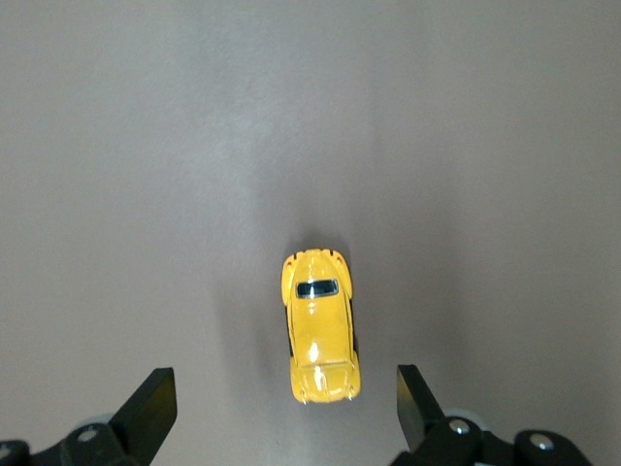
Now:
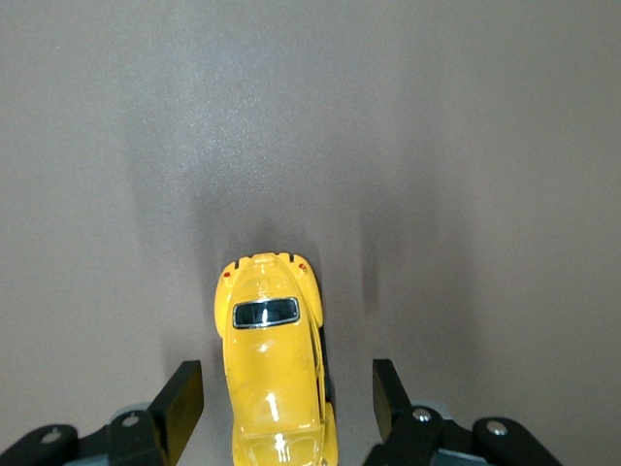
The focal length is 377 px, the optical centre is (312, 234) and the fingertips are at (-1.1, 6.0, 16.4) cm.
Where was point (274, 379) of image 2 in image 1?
[320, 331]
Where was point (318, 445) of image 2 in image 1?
[348, 375]
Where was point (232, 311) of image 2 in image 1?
[294, 287]
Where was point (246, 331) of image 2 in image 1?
[303, 300]
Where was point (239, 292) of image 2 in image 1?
[298, 275]
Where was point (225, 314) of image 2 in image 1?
[289, 288]
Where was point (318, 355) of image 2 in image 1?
[349, 318]
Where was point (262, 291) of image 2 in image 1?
[313, 275]
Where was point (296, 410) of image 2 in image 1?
[334, 353]
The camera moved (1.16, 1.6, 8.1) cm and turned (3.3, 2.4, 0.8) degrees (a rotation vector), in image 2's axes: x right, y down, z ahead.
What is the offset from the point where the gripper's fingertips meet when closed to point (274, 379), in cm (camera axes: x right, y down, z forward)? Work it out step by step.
In image 1: (320, 331)
Lens distortion: small
Without the rotation = (320, 331) rotated by (-3.3, -2.4, -0.8) degrees = (306, 355)
Disparity in x = 306 - 274 = 32 px
Pixels from centre = 306 - 312 = -6 px
Depth = (focal length * move right - pixels from centre * move ahead) / disparity = (377 * 1.16 - (-6) * 8.1) / 32 = (437.32 - (-48.6)) / 32 = 485.92 / 32 = 15.2 cm
Right of the camera = (x - centre x) * depth / focal length = (274 - 312) * 15.2 / 377 = -1.5 cm
Down from the camera = (y - centre y) * depth / focal length = (379 - 234) * 15.2 / 377 = 5.8 cm
Offset = (right, down, depth) - fingertips = (-1.5, 5.8, 15.2) - (-1.1, 6.0, 16.4) = (-0.4, -0.2, -1.2) cm
Would the fingertips close on that exact spot? yes
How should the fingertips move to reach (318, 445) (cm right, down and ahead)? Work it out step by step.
In image 1: (348, 375)
Lens distortion: small
Without the rotation = (348, 375) rotated by (-3.3, -2.4, -0.8) degrees = (335, 399)
Disparity in y = 399 - 445 = -46 px
Pixels from centre = 399 - 234 = 165 px
Depth = (focal length * move down - pixels from centre * move ahead) / disparity = (377 * 1.6 - 165 * 8.1) / (-46) = (603.2 - 1336.5) / (-46) = -733.3 / (-46) = 15.9 cm
Right of the camera = (x - centre x) * depth / focal length = (318 - 312) * 15.9 / 377 = 0.3 cm
Down from the camera = (y - centre y) * depth / focal length = (445 - 234) * 15.9 / 377 = 8.9 cm
Offset = (right, down, depth) - fingertips = (0.3, 8.9, 15.9) - (-1.1, 6.0, 16.4) = (1.4, 2.9, -0.5) cm
Would the fingertips close on that exact spot? no
